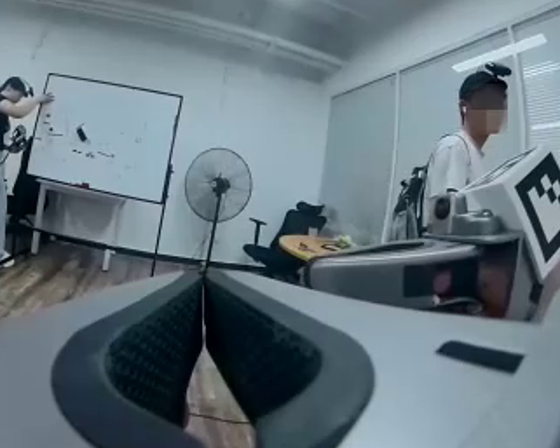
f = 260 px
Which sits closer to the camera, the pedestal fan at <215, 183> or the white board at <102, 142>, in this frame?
the white board

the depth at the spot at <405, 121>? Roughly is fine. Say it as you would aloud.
two hundred twenty-four centimetres

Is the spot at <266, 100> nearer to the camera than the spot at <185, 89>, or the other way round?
the spot at <185, 89>

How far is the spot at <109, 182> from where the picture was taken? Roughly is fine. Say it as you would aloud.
one hundred seventy-two centimetres

